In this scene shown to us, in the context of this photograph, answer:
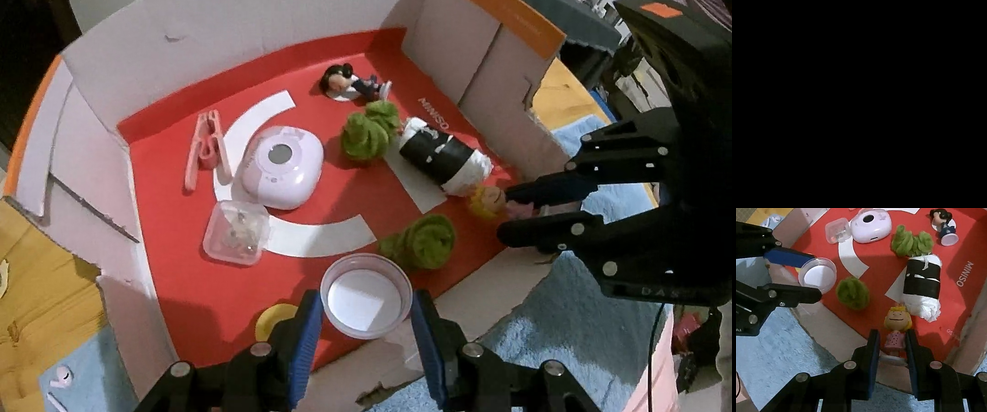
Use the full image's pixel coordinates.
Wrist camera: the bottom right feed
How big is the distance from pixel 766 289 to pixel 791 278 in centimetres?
9.5

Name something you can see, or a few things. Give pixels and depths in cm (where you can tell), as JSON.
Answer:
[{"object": "cylindrical roll", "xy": [922, 286], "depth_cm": 12.8}, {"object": "glossy rounded lilac case", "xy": [872, 228], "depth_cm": 16.7}, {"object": "dark-haired figurine", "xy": [942, 226], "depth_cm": 14.3}, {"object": "blue pile mat", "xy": [794, 343], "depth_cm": 18.2}, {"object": "square clear plastic container", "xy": [838, 233]}, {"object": "hard plastic blonde figurine", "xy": [896, 328], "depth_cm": 11.8}]

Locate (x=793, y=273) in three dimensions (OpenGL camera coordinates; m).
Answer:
(-0.096, 0.048, -0.206)

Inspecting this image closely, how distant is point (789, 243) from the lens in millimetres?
230

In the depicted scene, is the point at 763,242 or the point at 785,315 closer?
the point at 763,242

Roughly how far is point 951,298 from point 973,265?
4.8 cm

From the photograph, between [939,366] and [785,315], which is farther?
[785,315]

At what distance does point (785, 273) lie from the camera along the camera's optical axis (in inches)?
8.02

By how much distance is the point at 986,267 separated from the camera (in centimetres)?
13.0

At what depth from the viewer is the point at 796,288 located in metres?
0.13

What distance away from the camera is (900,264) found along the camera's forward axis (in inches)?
6.41

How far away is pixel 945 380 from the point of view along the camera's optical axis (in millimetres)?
62

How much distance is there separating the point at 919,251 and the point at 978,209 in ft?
0.34

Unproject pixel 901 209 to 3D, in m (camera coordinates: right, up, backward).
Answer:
(0.047, 0.131, -0.174)

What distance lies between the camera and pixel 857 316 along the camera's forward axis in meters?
0.16

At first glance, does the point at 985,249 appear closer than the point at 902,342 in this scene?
No

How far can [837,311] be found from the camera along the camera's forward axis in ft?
0.56

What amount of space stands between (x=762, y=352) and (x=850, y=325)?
0.15 metres
